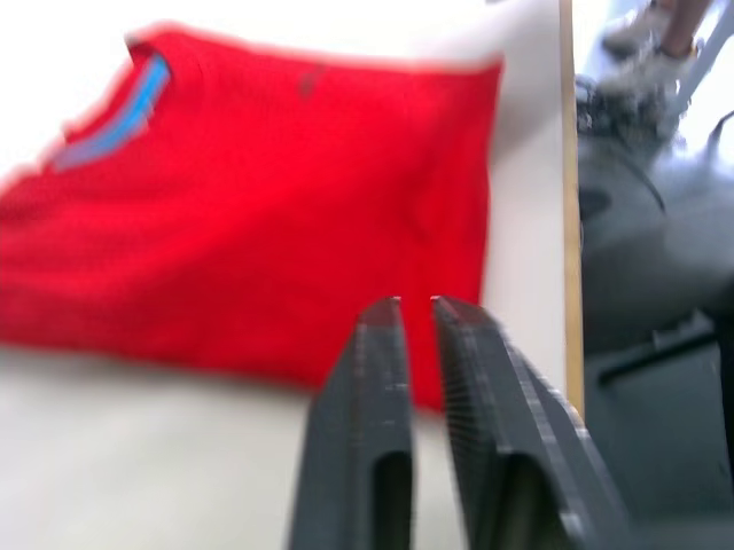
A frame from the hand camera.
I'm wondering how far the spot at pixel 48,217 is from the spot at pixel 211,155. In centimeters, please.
Approx. 7.6 cm
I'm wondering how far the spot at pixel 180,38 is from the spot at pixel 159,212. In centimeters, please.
Approx. 15.3 cm
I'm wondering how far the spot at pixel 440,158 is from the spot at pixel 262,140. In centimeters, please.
Approx. 9.0 cm
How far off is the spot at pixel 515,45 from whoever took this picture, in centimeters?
Approx. 29.6 cm
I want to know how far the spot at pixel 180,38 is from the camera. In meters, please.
Approx. 0.281 m
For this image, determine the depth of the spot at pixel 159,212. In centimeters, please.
Approx. 19.4 cm
